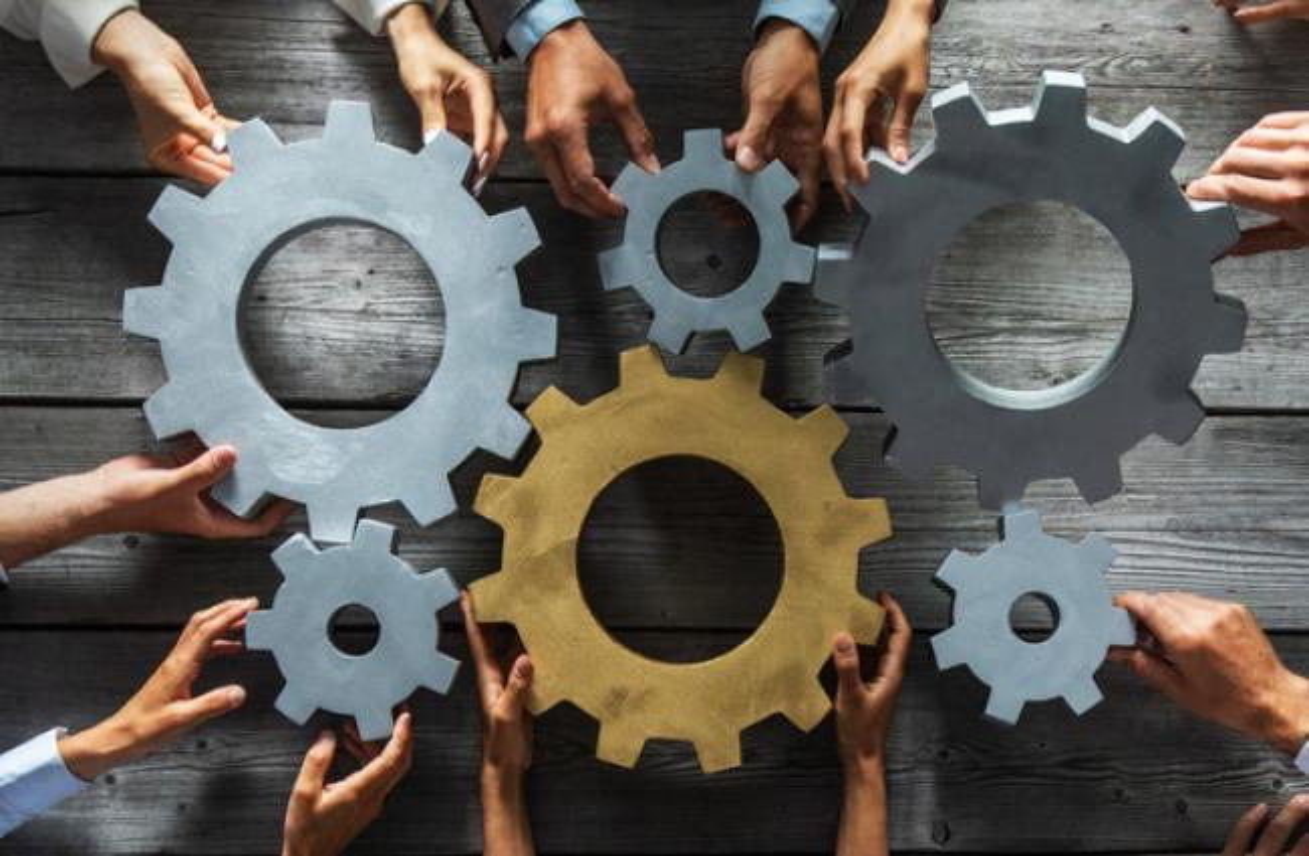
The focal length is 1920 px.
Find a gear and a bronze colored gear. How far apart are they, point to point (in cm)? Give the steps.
Gear: pixel (284, 214), depth ≈ 154.1 cm
Bronze colored gear: pixel (736, 448), depth ≈ 157.1 cm
Difference across the image ≈ 40.9 cm
Depth difference = 157.1 − 154.1 = 3.0 cm
Straight-line distance = √(difference across the image² + depth difference²) = √(40.9² + 3.0²) = 41.0 cm
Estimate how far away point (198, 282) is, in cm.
154.4
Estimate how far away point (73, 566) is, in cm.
169.7
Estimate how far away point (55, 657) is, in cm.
169.7
